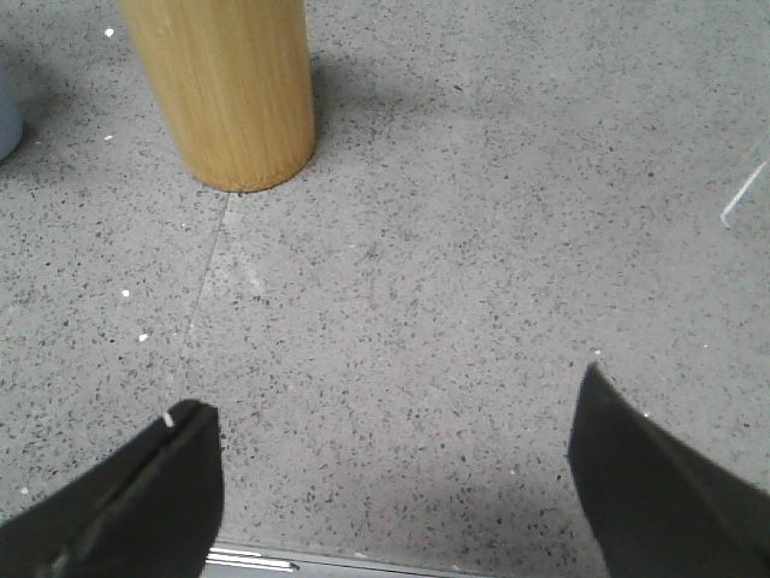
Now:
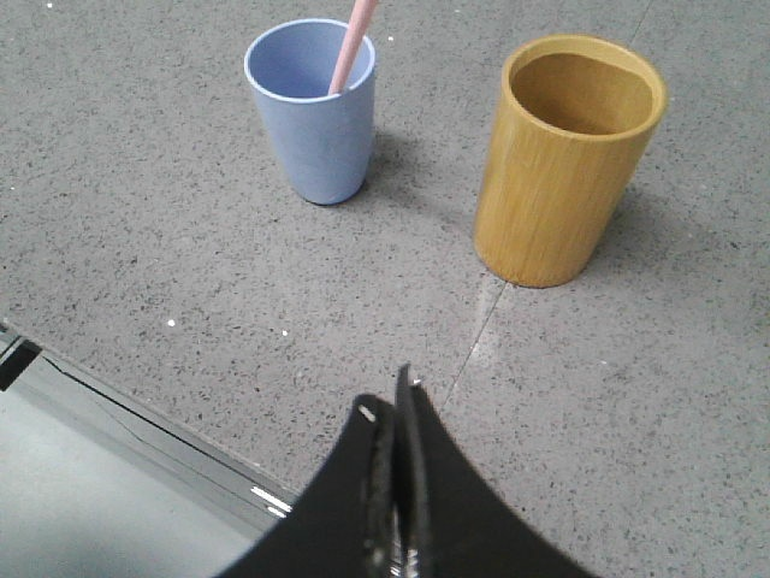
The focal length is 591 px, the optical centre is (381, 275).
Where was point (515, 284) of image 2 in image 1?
[240, 192]
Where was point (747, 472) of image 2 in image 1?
[513, 307]
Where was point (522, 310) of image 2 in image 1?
[253, 217]
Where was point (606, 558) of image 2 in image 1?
[393, 447]
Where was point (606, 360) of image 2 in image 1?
[354, 243]
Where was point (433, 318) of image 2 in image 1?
[150, 259]
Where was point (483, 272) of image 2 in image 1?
[199, 190]
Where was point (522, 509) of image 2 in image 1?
[294, 433]
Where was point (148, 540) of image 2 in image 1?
out of view
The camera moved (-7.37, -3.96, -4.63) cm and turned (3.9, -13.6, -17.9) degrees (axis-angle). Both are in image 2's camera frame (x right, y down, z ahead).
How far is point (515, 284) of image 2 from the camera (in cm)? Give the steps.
Match in image 1: (240, 192)
Lens distortion: small
Corrected for the turn = (240, 192) rotated by (-3.9, 13.6, 17.9) degrees = (406, 217)
Parallax in x = 406 - 515 = -109 px
Pixels from centre = 406 - 381 = 25 px
Depth = (focal length · move right - pixels from centre · move ahead) / parallax = (591 · (-7.37) - 25 · (-4.63)) / (-109) = (-4355.67 - (-115.75)) / (-109) = -4239.92 / (-109) = 38.9 cm
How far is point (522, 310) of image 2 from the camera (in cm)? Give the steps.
Match in image 1: (253, 217)
Lens distortion: small
Corrected for the turn = (253, 217) rotated by (-3.9, 13.6, 17.9) degrees = (410, 244)
Parallax in x = 410 - 522 = -112 px
Pixels from centre = 410 - 381 = 29 px
Depth = (focal length · move right - pixels from centre · move ahead) / parallax = (591 · (-7.37) - 29 · (-4.63)) / (-112) = (-4355.67 - (-134.27)) / (-112) = -4221.4 / (-112) = 37.7 cm
